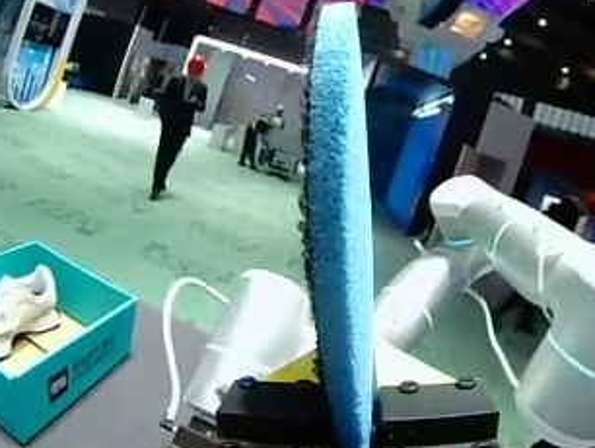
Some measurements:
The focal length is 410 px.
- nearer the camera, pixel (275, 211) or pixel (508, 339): Pixel (508, 339).
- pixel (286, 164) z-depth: 732cm.
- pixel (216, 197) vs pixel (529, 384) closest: Pixel (529, 384).
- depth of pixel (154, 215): 402cm.
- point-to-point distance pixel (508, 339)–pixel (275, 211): 342cm.
